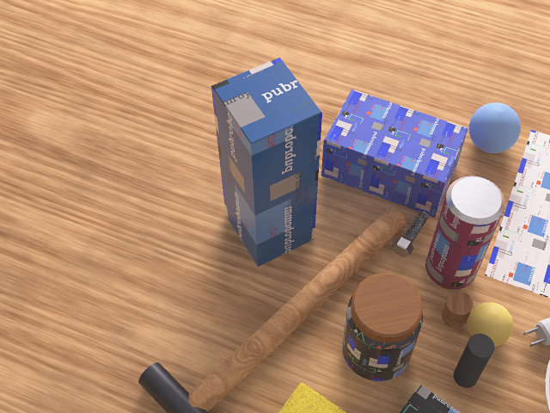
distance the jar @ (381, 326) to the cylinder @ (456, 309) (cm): 12.3
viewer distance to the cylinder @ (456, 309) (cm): 76.8
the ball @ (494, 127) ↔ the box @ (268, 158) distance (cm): 30.9
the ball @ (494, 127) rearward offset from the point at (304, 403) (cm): 15.1
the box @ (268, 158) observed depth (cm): 68.4
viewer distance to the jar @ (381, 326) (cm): 67.9
